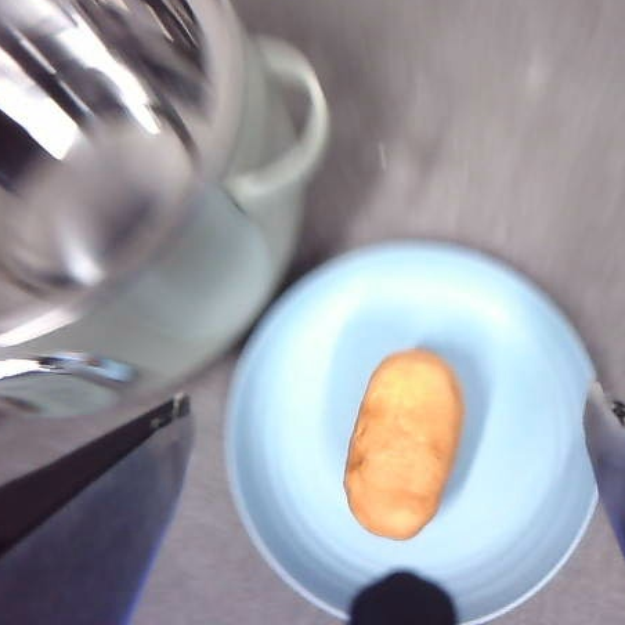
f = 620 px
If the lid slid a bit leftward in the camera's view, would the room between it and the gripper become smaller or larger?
larger
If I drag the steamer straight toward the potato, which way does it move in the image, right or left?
right
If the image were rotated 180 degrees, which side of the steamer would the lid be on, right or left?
right
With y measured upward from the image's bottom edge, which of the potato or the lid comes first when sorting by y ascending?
the potato
